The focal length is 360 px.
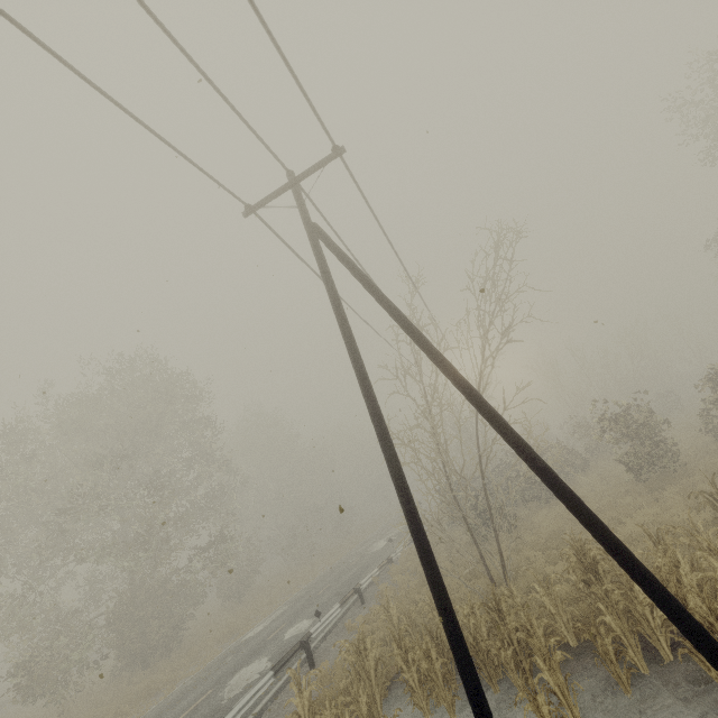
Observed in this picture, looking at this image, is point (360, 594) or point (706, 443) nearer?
point (360, 594)

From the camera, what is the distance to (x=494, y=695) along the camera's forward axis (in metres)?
7.90

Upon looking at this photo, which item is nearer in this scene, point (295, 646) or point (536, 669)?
point (536, 669)

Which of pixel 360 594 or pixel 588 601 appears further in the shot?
pixel 360 594

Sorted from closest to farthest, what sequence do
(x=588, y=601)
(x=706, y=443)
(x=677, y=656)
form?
(x=677, y=656)
(x=588, y=601)
(x=706, y=443)

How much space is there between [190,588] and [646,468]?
27.3 metres

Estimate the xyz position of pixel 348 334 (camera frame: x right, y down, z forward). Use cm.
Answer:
(-22, -50, 746)

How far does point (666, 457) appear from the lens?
15148 millimetres

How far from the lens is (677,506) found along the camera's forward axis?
12000 millimetres

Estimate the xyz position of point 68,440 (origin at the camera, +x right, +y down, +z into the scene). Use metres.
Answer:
(-17.49, 4.91, 21.66)

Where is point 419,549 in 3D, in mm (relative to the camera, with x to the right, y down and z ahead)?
(1036, 3284, 6199)

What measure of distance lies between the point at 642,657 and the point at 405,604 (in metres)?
8.15

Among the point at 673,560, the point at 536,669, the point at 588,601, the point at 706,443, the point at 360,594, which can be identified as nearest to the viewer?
the point at 673,560

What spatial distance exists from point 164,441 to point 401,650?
75.4ft

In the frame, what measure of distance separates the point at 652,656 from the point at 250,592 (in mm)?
33600

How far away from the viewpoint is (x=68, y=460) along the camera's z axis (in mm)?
21969

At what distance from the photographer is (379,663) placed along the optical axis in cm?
1009

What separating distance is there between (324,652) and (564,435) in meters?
33.4

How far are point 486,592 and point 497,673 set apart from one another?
4.92m

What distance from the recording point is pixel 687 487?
42.8ft
